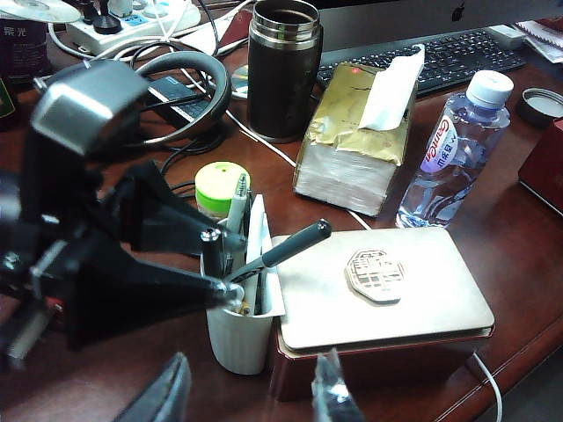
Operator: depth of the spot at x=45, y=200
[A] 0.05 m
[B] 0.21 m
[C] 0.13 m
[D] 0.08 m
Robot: B
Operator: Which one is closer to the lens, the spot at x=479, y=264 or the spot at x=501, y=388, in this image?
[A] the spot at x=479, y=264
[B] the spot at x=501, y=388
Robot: B
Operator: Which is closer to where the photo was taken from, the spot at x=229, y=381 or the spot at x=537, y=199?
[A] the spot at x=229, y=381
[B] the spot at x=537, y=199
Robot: A
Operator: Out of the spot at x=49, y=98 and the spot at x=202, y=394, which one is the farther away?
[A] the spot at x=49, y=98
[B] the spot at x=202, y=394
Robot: B
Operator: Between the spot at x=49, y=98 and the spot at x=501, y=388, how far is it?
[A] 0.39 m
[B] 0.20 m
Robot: A
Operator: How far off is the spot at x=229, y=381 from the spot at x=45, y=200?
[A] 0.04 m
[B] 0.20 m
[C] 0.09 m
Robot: B
